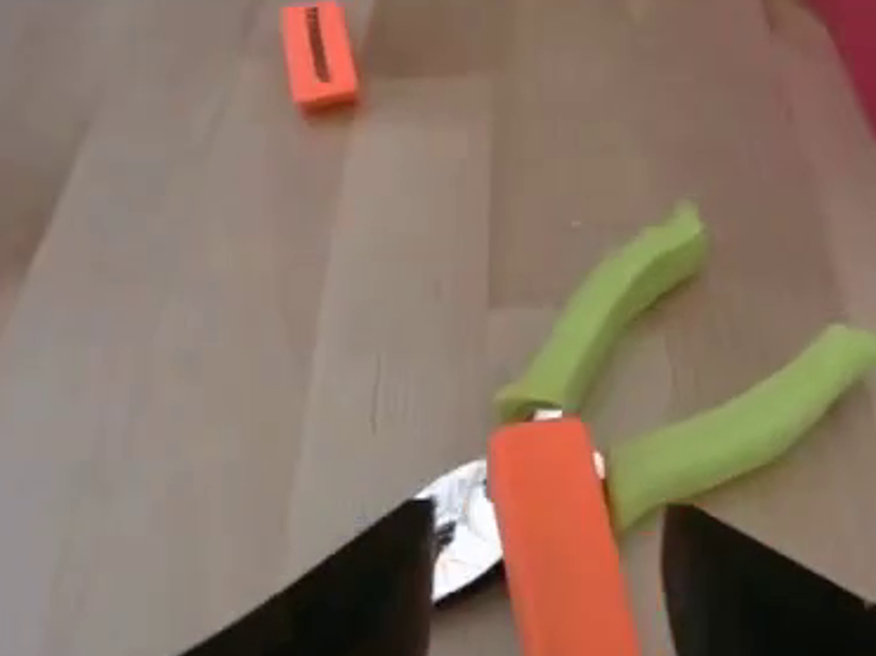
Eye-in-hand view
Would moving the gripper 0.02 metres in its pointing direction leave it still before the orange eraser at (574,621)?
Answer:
Yep.
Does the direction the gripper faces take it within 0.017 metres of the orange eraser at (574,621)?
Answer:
Nope.
